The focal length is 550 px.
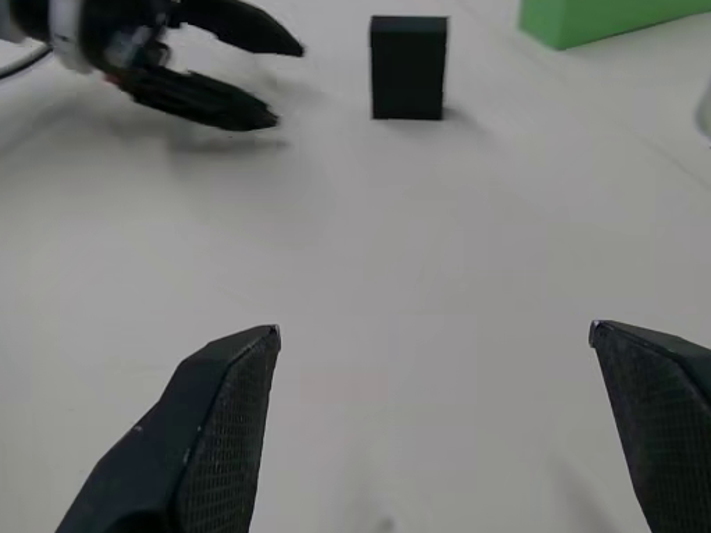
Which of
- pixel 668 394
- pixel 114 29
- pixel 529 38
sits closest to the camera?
pixel 668 394

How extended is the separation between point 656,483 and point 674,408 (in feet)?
0.041

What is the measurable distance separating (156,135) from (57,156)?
5.6 centimetres

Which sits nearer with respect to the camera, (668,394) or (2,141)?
(668,394)

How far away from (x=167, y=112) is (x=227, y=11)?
0.075m

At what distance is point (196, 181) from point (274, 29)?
0.377 feet

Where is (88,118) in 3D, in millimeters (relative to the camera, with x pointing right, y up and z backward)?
(-165, 91, -352)

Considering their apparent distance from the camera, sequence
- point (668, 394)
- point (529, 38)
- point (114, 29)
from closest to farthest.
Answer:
point (668, 394), point (114, 29), point (529, 38)

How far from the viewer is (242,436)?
0.256ft

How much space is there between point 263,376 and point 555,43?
0.396 m

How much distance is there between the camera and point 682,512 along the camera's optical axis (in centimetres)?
6.9

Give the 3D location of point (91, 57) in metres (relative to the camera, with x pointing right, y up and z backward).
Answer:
(-0.136, 0.108, -0.294)

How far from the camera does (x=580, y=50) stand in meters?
0.404

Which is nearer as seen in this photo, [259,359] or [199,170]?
[259,359]

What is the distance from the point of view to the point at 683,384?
0.232ft

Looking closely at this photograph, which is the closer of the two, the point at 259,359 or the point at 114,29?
the point at 259,359

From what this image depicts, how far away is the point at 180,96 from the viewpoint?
1.011 feet

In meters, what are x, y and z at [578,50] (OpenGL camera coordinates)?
(0.164, 0.159, -0.404)

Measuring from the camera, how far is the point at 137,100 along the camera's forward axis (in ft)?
1.026

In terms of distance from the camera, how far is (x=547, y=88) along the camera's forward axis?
1.204 feet

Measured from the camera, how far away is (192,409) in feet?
0.227

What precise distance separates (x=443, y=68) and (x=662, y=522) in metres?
0.289

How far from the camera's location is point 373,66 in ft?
1.058
